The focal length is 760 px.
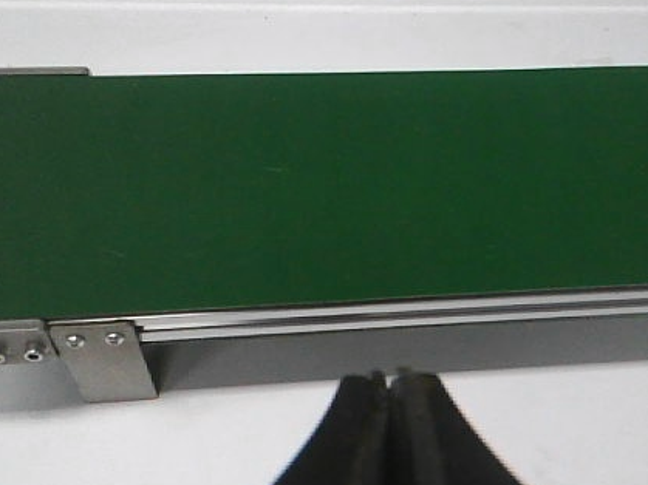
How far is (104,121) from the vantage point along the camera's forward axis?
0.392 meters

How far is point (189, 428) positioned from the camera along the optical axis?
1.198 feet

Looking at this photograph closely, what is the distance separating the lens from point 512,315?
0.338 metres

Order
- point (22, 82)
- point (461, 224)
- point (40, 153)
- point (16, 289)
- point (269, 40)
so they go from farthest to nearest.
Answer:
1. point (269, 40)
2. point (22, 82)
3. point (40, 153)
4. point (461, 224)
5. point (16, 289)

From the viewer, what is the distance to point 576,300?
1.083 feet

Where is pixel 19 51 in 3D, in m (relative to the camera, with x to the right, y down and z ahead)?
(-0.200, -0.126, 0.526)

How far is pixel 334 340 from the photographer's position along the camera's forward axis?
394 mm

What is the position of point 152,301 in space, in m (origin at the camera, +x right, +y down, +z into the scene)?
(-0.071, 0.025, 0.325)

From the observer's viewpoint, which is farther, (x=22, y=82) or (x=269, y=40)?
(x=269, y=40)

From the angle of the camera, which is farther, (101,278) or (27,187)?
(27,187)

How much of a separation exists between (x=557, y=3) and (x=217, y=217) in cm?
35.5

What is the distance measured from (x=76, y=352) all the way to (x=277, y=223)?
0.335 ft

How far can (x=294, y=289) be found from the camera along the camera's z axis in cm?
32.9

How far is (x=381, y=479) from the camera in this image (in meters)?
0.094

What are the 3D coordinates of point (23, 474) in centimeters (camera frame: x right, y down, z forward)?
(-13.3, 10.4, 35.3)

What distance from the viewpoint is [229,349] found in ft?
1.280

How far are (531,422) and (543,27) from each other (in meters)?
0.316

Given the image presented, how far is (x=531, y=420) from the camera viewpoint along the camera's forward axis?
365 mm

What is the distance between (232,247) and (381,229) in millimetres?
68

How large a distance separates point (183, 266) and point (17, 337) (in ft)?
0.230

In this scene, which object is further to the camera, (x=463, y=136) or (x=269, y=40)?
(x=269, y=40)

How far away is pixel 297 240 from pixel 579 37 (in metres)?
0.318

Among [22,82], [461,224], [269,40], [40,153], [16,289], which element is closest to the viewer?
[16,289]
